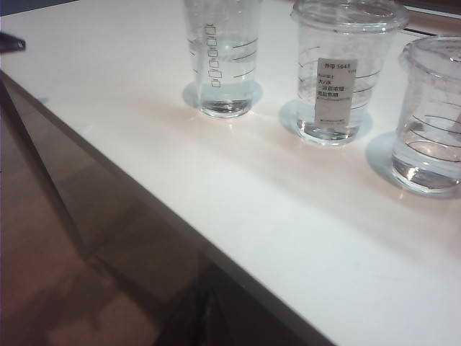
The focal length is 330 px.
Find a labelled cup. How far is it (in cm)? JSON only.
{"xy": [223, 27], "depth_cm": 31.6}
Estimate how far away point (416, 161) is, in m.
0.268
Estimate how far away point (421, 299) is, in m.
0.208
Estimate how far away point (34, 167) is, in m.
0.921
